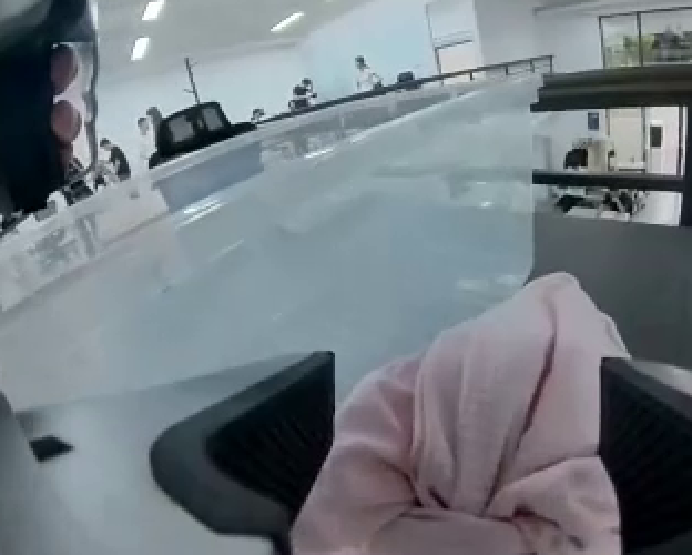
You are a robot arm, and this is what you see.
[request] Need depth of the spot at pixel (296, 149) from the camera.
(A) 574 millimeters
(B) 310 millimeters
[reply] A
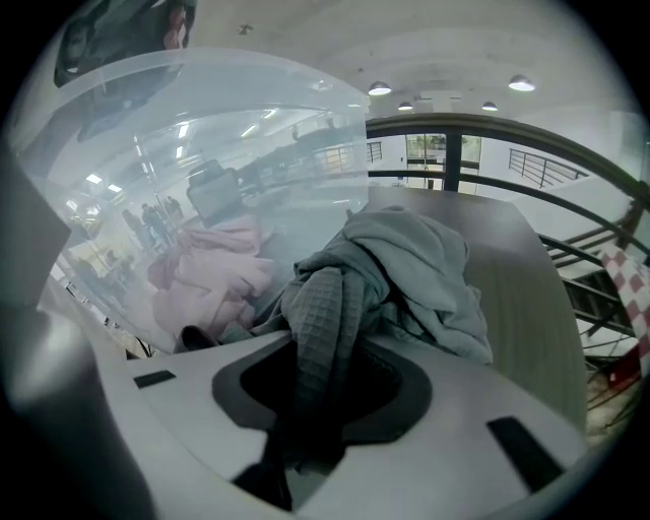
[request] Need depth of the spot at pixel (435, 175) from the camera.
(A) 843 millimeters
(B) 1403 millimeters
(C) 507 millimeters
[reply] C
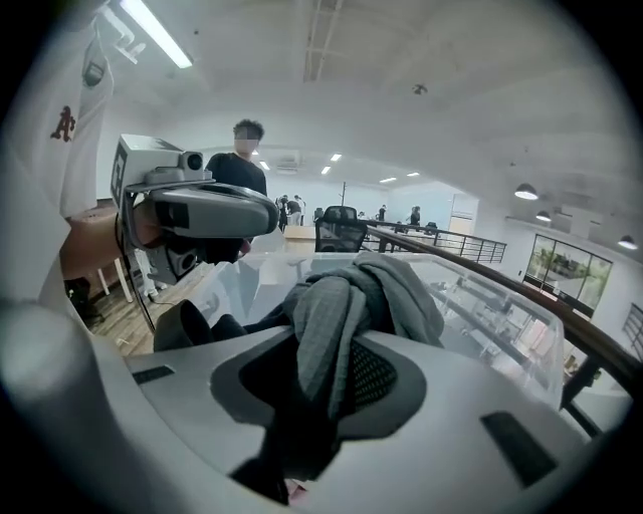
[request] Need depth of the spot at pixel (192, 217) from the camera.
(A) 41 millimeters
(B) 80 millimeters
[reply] B
